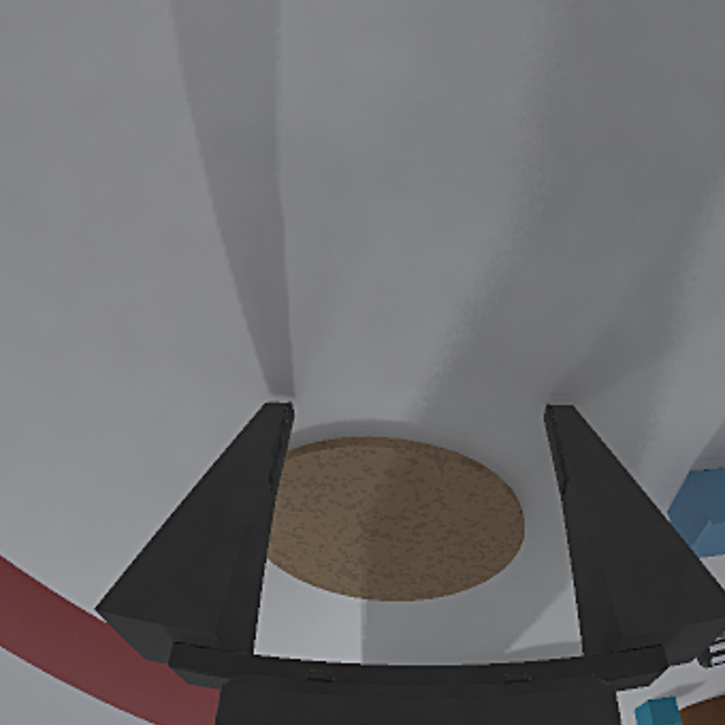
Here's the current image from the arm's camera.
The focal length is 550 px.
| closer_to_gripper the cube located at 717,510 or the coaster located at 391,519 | The coaster. |
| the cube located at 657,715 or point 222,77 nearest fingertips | Point 222,77. |
